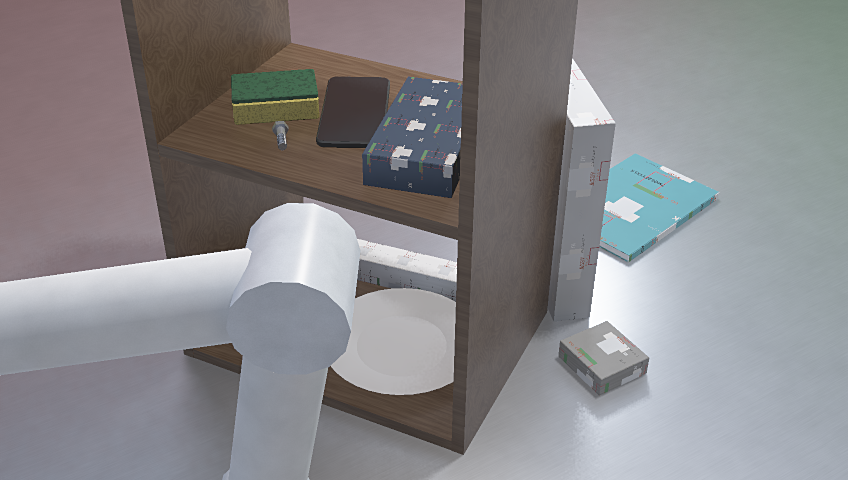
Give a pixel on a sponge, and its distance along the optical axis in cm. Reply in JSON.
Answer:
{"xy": [274, 96], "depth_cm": 114.7}

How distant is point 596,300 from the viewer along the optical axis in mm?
1413

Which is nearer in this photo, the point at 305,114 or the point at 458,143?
the point at 458,143

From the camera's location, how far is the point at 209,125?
1.161 metres

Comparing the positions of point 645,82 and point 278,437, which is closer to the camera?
point 278,437

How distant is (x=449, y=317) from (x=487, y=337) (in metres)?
0.197

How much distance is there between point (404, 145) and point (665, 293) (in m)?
0.540

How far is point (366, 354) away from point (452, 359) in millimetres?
109

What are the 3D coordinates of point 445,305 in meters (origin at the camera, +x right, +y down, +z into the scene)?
(0.028, 0.086, 1.358)

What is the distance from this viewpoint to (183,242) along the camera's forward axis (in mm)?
1225

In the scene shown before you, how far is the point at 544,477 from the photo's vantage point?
116.2cm

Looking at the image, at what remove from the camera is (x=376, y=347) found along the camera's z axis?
1305mm

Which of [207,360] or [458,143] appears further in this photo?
[207,360]

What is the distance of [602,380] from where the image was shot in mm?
1251

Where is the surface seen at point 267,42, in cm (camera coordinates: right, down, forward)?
(-19.4, -24.5, 128.0)

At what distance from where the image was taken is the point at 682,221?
5.101 feet

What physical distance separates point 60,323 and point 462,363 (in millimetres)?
497

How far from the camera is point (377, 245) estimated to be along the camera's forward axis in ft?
4.660

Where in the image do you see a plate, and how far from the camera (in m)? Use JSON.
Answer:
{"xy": [400, 342], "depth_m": 1.313}
